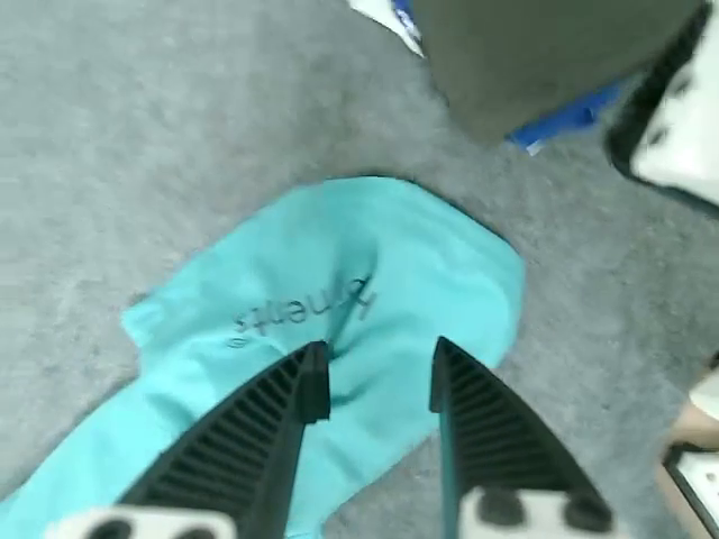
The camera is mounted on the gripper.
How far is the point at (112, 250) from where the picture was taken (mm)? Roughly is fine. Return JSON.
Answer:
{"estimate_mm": 321}
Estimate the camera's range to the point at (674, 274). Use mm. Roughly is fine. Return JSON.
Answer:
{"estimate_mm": 270}
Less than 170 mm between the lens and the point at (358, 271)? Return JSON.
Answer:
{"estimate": false}
